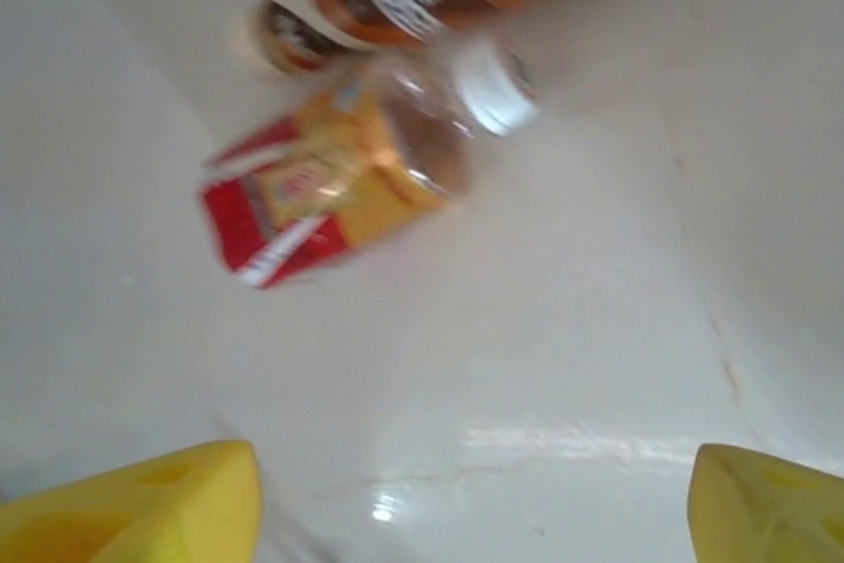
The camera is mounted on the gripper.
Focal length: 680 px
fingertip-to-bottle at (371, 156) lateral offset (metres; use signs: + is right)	-0.033
